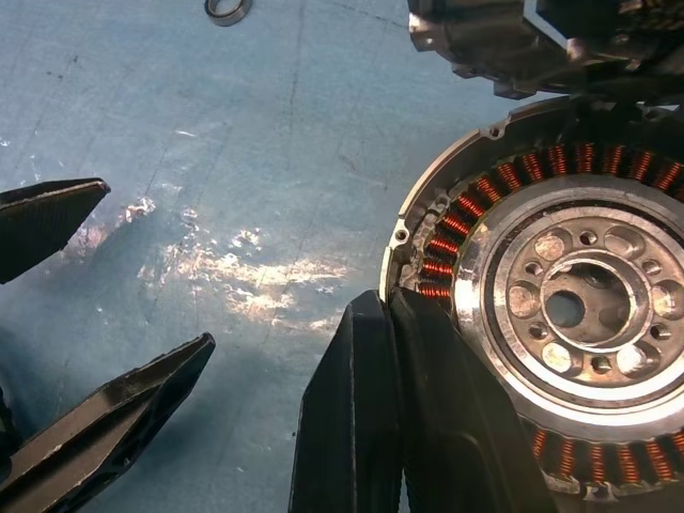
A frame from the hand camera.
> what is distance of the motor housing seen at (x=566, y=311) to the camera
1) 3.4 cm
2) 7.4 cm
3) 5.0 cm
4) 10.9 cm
4
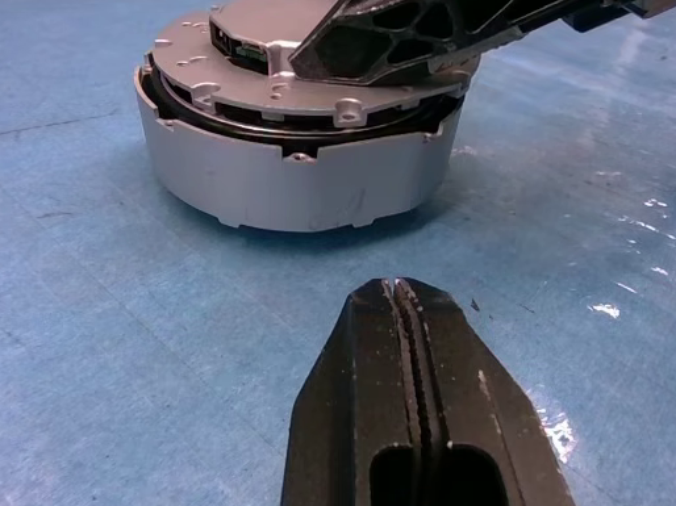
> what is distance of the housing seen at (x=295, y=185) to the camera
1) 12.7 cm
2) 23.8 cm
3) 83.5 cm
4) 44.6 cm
1
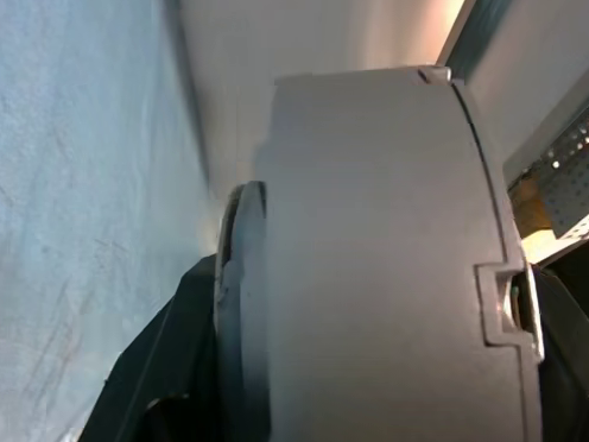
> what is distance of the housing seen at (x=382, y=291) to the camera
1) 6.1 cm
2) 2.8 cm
1
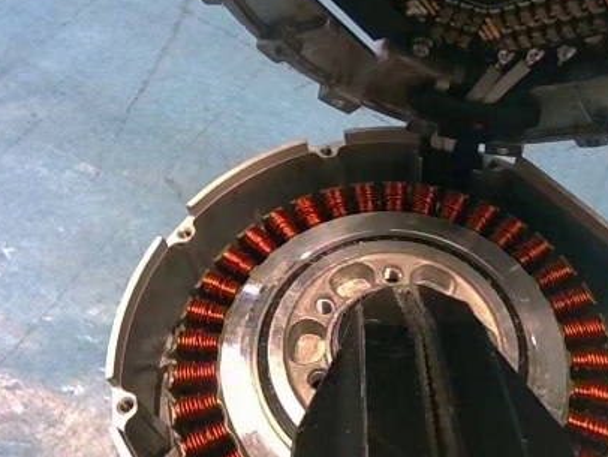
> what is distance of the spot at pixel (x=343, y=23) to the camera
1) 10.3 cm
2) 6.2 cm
1
